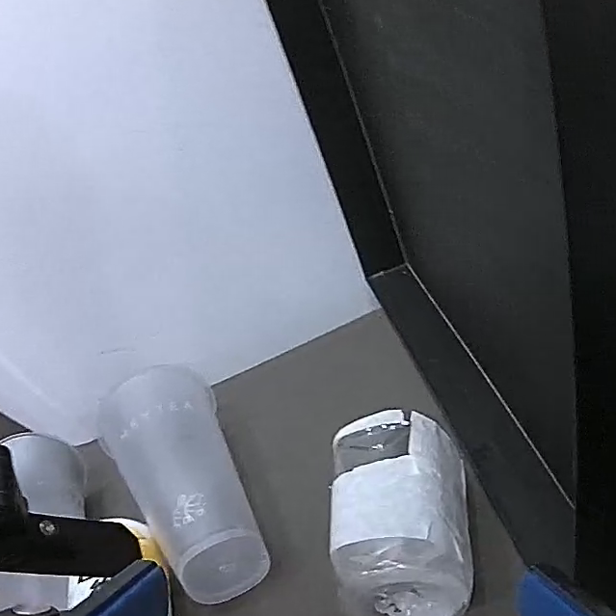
Q: Before I do anything, I need to know how wide the frosted translucent plastic cup at 159,431 is.
A: Probably around 6.3 cm.
